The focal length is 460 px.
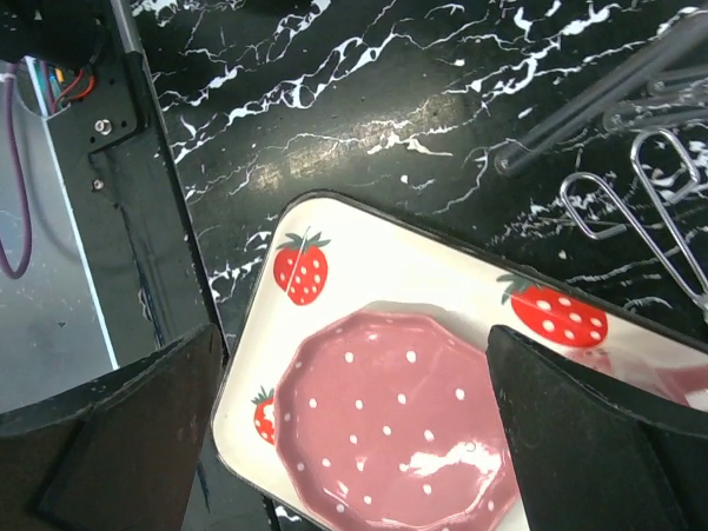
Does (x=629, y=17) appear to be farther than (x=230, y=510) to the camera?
No

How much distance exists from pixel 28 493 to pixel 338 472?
0.345 metres

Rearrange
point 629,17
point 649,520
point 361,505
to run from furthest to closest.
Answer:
point 361,505 > point 629,17 > point 649,520

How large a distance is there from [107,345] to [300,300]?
0.727 feet

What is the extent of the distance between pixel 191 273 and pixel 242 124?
0.141 metres

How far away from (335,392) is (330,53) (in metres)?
0.269

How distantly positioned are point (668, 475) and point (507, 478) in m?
0.300

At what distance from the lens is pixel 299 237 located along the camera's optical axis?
37.7 centimetres

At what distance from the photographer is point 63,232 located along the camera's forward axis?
46.6 centimetres

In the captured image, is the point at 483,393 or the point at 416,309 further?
the point at 416,309

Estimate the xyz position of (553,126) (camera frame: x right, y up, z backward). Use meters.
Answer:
(0.137, 0.095, -0.316)

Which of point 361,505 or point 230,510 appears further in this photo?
point 230,510

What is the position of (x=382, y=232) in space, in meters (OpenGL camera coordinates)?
(0.021, 0.025, -0.350)

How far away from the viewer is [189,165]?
41.4 centimetres

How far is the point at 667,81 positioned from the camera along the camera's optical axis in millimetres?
292

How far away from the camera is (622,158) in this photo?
0.304 m

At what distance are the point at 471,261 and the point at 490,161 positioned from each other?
73 mm

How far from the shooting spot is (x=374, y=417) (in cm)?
36.2

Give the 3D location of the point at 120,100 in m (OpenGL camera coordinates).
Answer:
(-0.212, 0.150, -0.419)

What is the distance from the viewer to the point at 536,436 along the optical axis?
4.20 inches

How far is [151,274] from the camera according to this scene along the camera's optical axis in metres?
0.434

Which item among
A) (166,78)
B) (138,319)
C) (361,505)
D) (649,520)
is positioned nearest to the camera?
(649,520)

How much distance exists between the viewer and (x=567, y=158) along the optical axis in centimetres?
31.5
